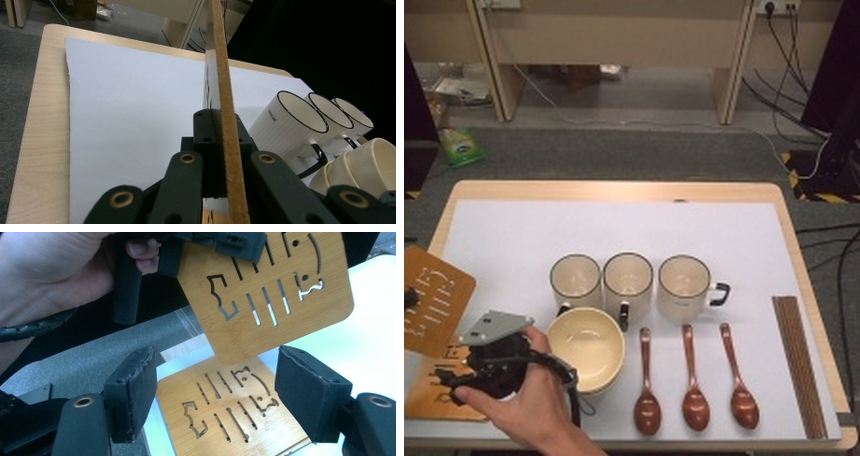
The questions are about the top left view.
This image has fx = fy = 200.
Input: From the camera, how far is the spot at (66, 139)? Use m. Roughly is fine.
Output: In this image, the depth of the spot at (66, 139) is roughly 0.24 meters.
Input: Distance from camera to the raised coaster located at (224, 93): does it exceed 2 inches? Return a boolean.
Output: true
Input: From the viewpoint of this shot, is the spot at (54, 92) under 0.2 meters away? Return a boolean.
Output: false
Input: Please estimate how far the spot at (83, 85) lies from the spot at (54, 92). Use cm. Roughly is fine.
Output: Measured in 3D, the distance from the spot at (83, 85) to the spot at (54, 92) is 4 centimeters.
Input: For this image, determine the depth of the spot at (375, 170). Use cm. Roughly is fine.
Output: In camera coordinates, the spot at (375, 170) has a depth of 21 centimeters.
